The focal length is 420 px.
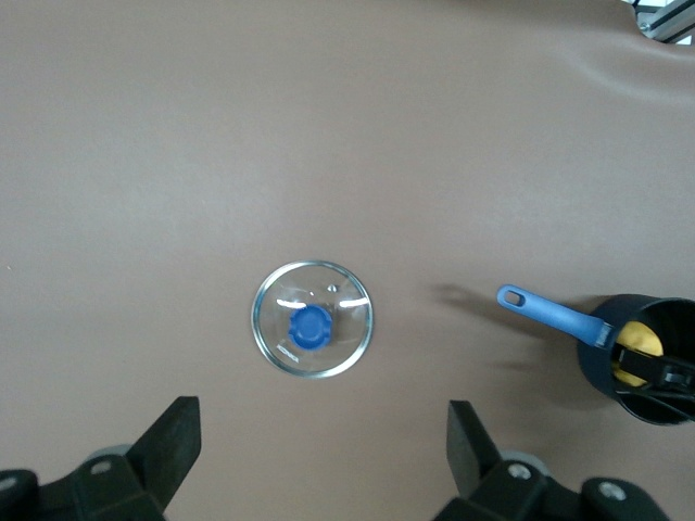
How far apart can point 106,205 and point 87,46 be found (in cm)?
21.7

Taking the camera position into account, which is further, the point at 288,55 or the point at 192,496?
the point at 192,496

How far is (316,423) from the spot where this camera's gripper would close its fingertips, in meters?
0.487

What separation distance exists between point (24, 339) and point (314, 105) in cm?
52.9

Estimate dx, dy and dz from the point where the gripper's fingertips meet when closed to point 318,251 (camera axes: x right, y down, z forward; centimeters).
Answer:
(-3.6, -8.2, 43.8)

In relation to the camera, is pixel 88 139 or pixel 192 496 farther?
pixel 192 496

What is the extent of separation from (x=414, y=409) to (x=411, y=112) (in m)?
0.431

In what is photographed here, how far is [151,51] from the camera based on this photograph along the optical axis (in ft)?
1.883

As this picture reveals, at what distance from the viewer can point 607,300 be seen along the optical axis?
0.622 metres

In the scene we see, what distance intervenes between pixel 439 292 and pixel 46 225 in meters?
0.565

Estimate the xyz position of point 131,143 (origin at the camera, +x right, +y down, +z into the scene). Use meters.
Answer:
(-0.305, -0.169, 0.582)

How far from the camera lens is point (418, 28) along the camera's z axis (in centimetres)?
58.6

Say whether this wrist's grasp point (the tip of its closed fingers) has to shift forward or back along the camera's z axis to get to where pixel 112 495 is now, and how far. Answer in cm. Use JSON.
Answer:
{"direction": "back", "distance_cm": 7.3}

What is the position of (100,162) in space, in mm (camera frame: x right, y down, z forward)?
(-349, -144, 582)

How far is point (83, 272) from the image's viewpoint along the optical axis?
1.941 ft

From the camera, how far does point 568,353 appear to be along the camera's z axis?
0.626 meters

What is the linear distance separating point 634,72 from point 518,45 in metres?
0.175

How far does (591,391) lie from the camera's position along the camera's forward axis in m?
0.630

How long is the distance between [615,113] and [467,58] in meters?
0.231

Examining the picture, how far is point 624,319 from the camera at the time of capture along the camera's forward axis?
0.543m

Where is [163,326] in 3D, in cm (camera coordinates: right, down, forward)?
(-26.9, 8.7, 60.1)

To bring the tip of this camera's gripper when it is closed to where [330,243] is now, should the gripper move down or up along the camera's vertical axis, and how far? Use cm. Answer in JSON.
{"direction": "up", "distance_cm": 9.3}

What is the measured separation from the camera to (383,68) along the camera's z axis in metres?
0.588

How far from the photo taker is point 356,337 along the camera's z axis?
1.999 feet
